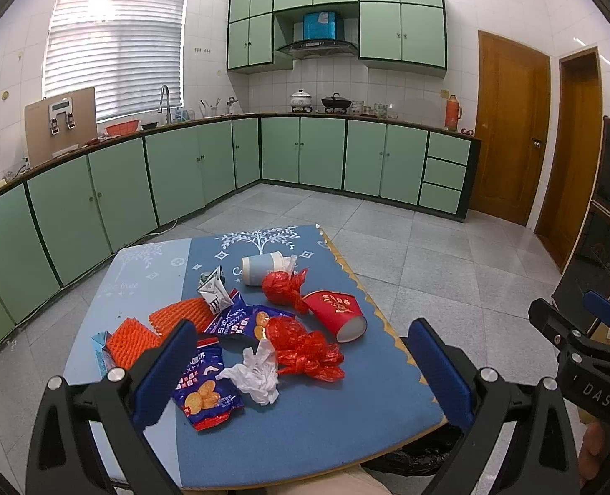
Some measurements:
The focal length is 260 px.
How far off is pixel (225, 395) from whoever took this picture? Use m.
0.26 m.
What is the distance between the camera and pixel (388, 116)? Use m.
2.20 m.
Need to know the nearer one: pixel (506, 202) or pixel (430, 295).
Pixel (430, 295).
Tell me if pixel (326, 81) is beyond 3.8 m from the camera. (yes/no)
No.
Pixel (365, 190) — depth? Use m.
2.36 m.
